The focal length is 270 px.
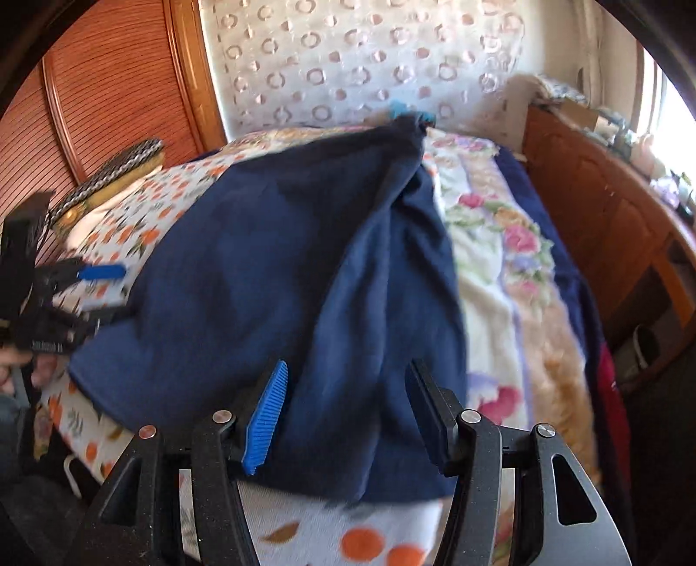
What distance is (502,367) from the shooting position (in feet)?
1.23

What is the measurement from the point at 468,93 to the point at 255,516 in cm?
213.4

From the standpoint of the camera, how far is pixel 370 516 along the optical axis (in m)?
0.10

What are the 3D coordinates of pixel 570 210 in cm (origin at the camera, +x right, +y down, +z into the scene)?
(118.8, -45.2, 100.9)

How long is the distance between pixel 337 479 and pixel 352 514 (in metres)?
0.02

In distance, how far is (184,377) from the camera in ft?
0.43

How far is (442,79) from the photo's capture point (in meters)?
1.31

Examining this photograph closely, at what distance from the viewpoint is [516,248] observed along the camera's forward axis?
0.55 m

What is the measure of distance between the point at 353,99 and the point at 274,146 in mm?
959

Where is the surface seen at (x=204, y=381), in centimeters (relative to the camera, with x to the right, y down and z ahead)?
(-7.8, 4.7, 12.9)

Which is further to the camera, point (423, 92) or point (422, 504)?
point (423, 92)

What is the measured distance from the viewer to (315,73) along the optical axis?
1.43 m

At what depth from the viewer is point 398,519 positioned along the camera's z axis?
93 millimetres

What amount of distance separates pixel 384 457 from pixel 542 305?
0.51 meters

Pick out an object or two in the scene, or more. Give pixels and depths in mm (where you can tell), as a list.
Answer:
- floral blanket (500, 261): 521 mm
- wooden cabinet (608, 208)

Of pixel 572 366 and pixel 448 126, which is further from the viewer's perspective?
pixel 448 126

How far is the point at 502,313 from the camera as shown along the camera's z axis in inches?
17.18

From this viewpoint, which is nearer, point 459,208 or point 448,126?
point 459,208
